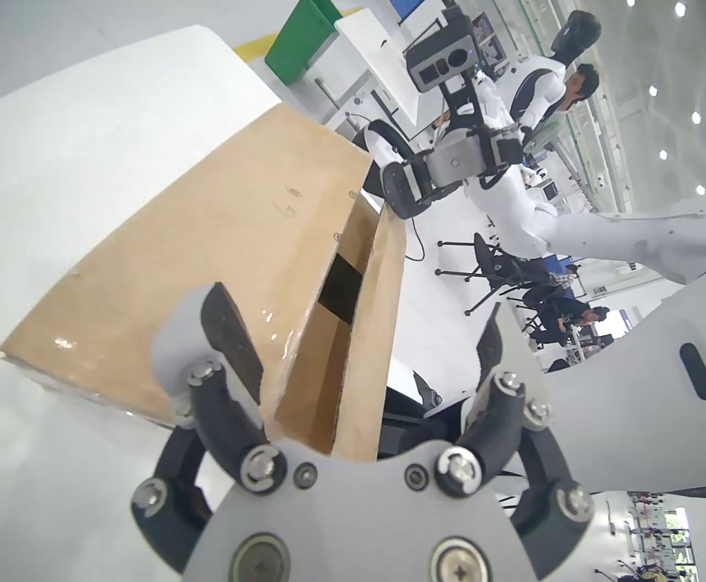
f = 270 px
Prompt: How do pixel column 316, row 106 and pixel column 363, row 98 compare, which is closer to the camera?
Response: Pixel column 363, row 98.

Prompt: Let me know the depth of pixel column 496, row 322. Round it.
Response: About 11 cm.

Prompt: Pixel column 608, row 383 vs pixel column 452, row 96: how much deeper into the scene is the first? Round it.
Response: About 8 cm.

